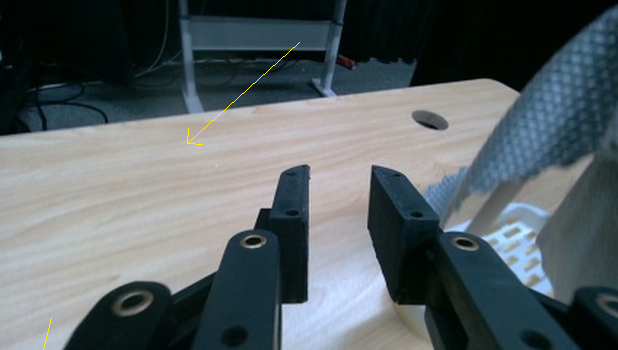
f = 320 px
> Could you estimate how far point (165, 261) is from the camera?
21.1 cm.
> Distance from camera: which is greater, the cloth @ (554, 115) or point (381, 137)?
Point (381, 137).
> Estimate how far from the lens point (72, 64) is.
134.7 cm.
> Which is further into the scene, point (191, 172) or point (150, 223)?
Point (191, 172).
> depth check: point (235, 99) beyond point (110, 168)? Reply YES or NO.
YES.
